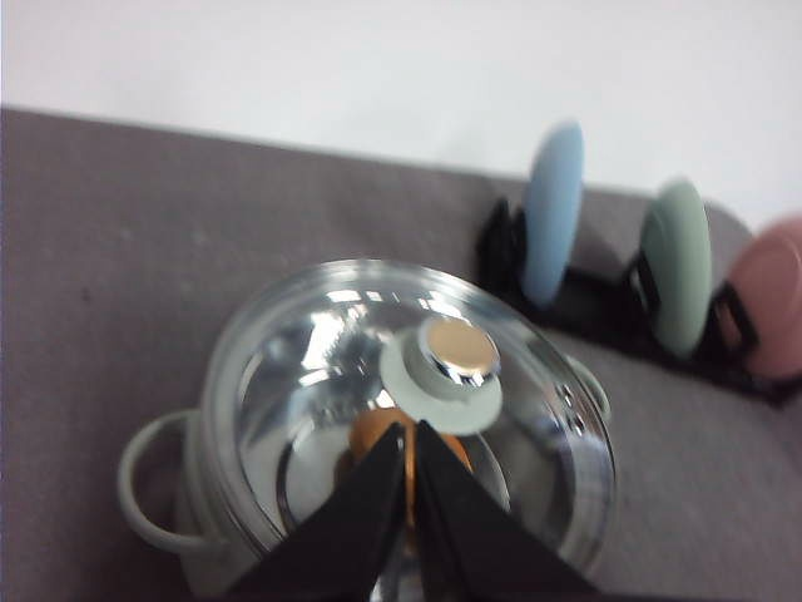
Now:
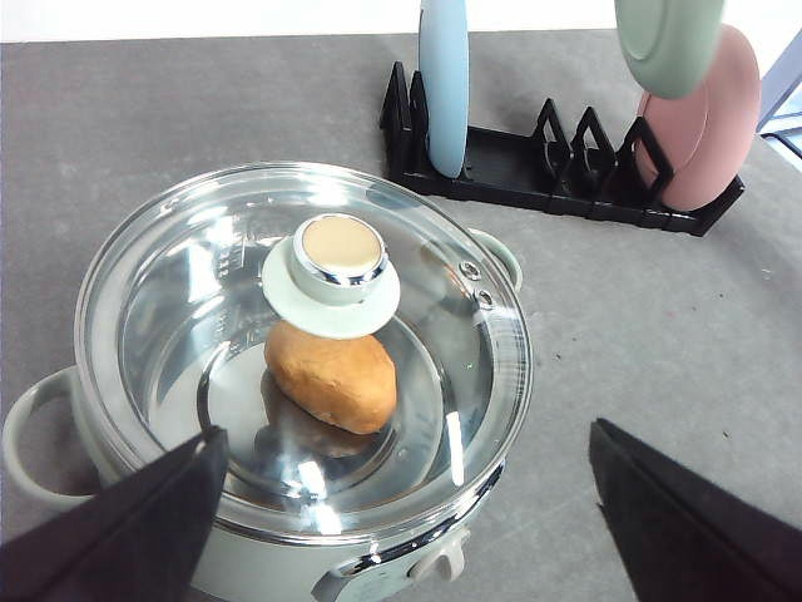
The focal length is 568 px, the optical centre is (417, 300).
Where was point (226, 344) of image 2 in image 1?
[312, 418]
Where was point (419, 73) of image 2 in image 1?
[521, 208]
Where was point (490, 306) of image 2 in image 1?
[581, 433]
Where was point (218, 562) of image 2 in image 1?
out of view
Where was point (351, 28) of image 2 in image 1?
[460, 161]
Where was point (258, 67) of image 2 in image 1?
[376, 180]
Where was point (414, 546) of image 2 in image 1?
out of view
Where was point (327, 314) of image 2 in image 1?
[433, 406]
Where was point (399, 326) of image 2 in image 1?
[475, 436]
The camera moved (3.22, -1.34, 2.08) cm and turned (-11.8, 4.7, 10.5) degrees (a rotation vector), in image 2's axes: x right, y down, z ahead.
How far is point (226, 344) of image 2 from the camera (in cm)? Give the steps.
Match in image 1: (312, 418)
Lens distortion: small
Corrected for the turn = (312, 418) rotated by (11.8, -4.7, -10.5) degrees = (279, 322)
Shift in x = 279 - 226 = 53 px
Pixels from centre = 279 - 417 = -138 px
Depth = (focal length * move right - pixels from centre * move ahead) / shift = (568 * 3.22 - (-138) * 2.08) / 53 = (1828.96 - (-287.04)) / 53 = 2116 / 53 = 39.9 cm
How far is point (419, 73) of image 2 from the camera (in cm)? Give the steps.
Match in image 1: (521, 208)
Lens distortion: small
Corrected for the turn = (521, 208) rotated by (11.8, -4.7, -10.5) degrees = (448, 70)
Shift in x = 448 - 419 = 29 px
Pixels from centre = 448 - 417 = 31 px
Depth = (focal length * move right - pixels from centre * move ahead) / shift = (568 * 3.22 - 31 * 2.08) / 29 = (1828.96 - 64.48) / 29 = 1764.48 / 29 = 60.8 cm
